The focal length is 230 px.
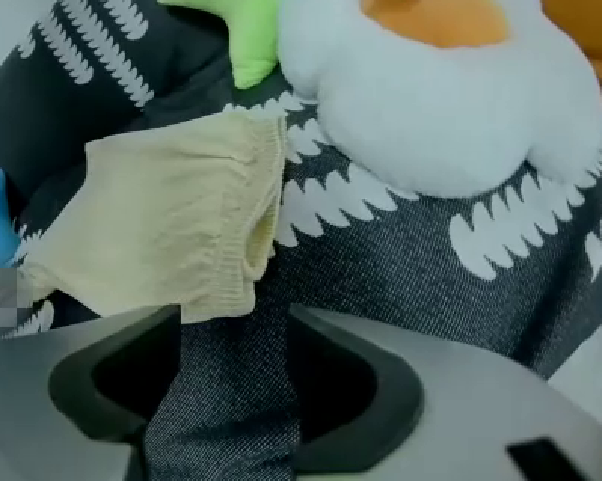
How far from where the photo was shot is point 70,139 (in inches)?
10.77

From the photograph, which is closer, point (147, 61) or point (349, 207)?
point (349, 207)

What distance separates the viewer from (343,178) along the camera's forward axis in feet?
0.54

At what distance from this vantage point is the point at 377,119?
0.14m

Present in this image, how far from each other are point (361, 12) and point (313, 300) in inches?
9.01

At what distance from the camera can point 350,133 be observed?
0.16 m

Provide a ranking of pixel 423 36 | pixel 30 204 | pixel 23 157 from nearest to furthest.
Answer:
pixel 423 36, pixel 23 157, pixel 30 204

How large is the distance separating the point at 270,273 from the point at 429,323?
0.10 metres

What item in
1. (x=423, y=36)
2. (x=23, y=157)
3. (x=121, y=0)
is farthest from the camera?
(x=23, y=157)

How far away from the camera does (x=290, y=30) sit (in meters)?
0.18

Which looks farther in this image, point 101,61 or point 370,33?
point 101,61

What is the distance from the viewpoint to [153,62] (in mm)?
258

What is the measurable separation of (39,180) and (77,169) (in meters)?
0.14

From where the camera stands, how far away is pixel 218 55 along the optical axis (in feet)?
0.96

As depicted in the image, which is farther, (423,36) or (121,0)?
(121,0)

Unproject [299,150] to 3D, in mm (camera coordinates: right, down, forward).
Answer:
(1, -74, 182)

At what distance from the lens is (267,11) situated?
185 millimetres

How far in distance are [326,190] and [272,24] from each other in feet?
0.73

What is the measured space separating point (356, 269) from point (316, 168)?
80 millimetres

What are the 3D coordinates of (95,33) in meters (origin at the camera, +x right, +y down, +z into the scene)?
(-0.318, -0.338, 0.175)

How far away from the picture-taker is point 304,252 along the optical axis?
154 millimetres

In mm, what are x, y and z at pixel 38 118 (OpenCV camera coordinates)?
(-500, -222, 210)

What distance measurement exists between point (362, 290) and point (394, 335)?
0.187ft
